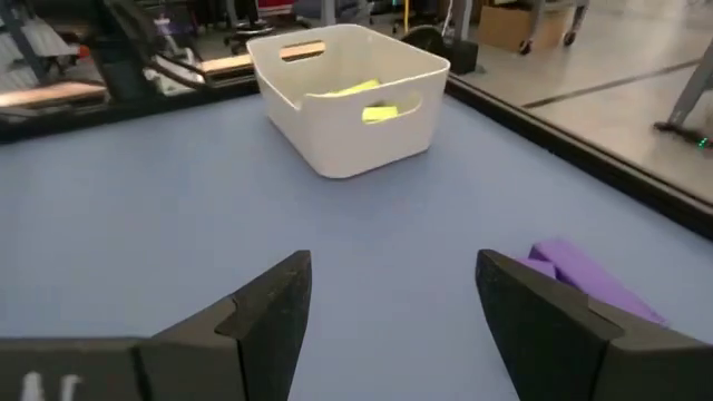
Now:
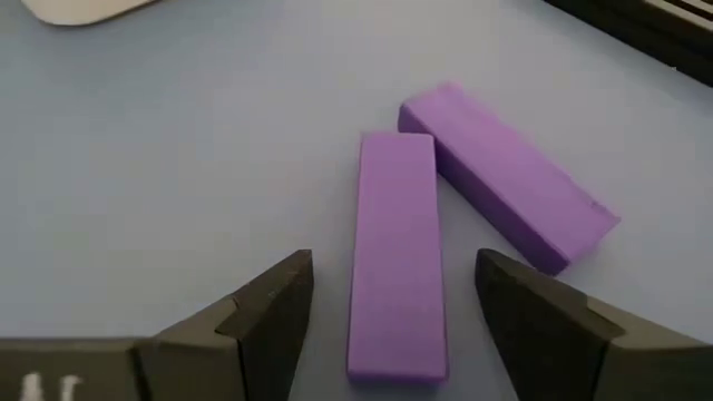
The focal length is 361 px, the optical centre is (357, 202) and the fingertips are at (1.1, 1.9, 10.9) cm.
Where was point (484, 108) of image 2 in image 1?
[582, 253]
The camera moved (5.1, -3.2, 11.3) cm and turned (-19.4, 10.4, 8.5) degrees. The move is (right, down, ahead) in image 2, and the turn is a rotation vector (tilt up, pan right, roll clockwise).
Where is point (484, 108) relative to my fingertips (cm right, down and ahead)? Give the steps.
In image 1: (582, 253)
Lens distortion: small, but the shift is too small to rely on once the turn is undone
Estimated depth ≈ 11.9 cm
Right of the camera = (x - centre x) · depth / focal length = (484 - 357) · 11.9 / 361 = 4.2 cm
Down from the camera = (y - centre y) · depth / focal length = (108 - 202) · 11.9 / 361 = -3.1 cm
Offset = (right, down, depth) - fingertips = (4.2, -3.1, 11.9) - (1.1, 1.9, 10.9) = (3.1, -5.0, 1.0) cm
Would closing now pinch that exact spot? no
